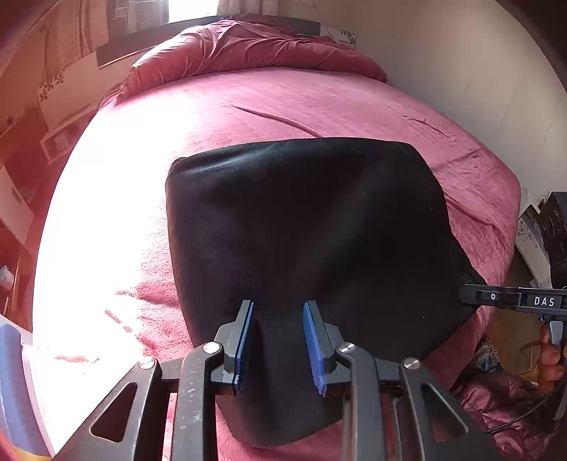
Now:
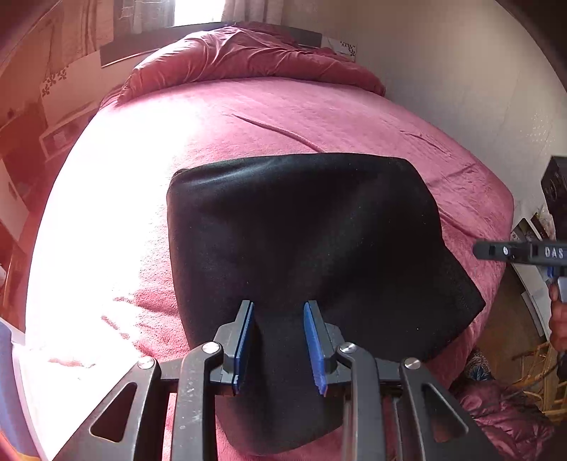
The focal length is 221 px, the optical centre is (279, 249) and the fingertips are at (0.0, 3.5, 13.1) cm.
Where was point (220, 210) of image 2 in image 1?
[220, 198]
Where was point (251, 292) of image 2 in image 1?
[252, 282]
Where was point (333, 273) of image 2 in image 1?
[334, 263]
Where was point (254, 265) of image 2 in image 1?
[255, 252]
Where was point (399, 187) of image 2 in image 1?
[403, 173]
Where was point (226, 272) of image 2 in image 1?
[226, 260]
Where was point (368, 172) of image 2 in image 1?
[370, 157]
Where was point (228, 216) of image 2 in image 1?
[227, 204]
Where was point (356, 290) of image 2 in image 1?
[358, 280]
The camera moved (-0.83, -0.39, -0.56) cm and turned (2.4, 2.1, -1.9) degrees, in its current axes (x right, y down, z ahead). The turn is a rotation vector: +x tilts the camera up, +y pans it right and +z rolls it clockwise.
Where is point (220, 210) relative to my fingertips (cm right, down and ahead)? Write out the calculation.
Match in image 1: (220, 198)
Lens distortion: small
With the camera's turn undone = (220, 198) rotated by (-2.4, -2.1, 1.9) degrees = (213, 205)
Disparity in x = 213 - 220 = -7 px, too small to triangulate
Depth: about 19.3 cm
Right of the camera: about -5.3 cm
Down from the camera: about -3.5 cm
Offset = (right, down, depth) - fingertips = (-5.3, -3.5, 19.3) - (0.0, 3.5, 13.1) = (-5.3, -7.0, 6.2) cm
If I closed now, would that point be between the fingertips? no
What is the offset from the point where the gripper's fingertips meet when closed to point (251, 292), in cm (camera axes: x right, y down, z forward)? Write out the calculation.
Match in image 1: (252, 282)
Lens distortion: too large to triangulate
Depth: about 16.1 cm
Right of the camera = (x - centre x) * depth / focal length = (251 - 279) * 16.1 / 221 = -2.0 cm
Down from the camera = (y - centre y) * depth / focal length = (292 - 249) * 16.1 / 221 = 3.1 cm
Offset = (right, down, depth) - fingertips = (-2.0, 3.1, 16.1) - (0.0, 3.5, 13.1) = (-2.0, -0.4, 3.0) cm
If I closed now, would that point be between the fingertips? no
